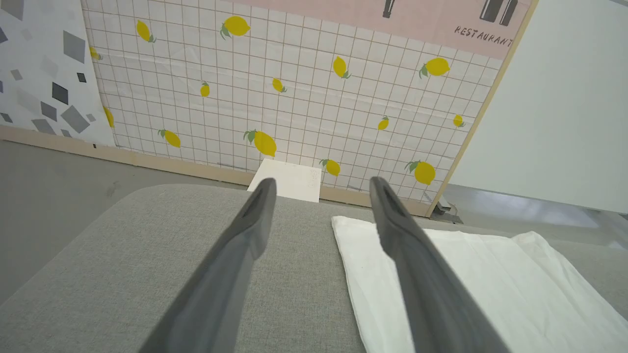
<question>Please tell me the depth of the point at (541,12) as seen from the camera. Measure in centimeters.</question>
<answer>Around 75.6 centimeters.</answer>
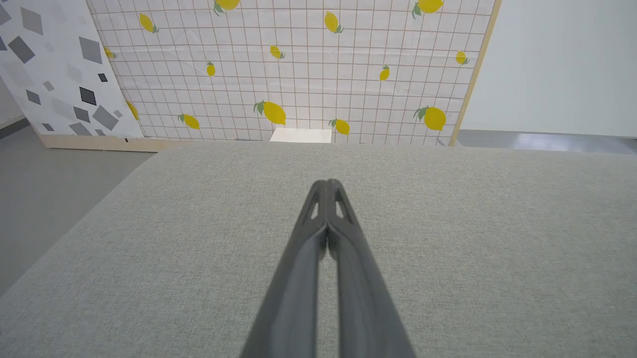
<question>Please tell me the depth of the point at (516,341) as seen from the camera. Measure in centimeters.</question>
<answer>Around 17.5 centimeters.</answer>
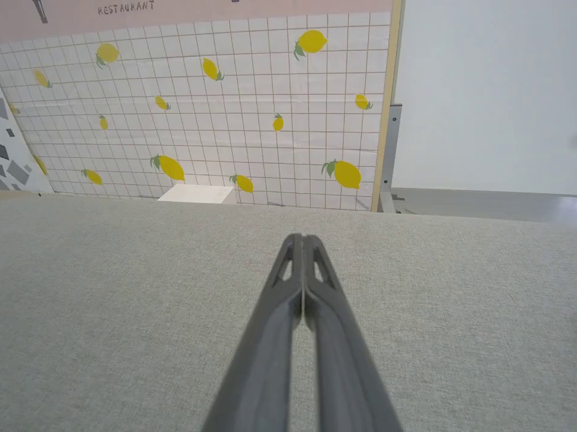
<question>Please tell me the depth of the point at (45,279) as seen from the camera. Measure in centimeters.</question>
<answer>Around 30.9 centimeters.</answer>
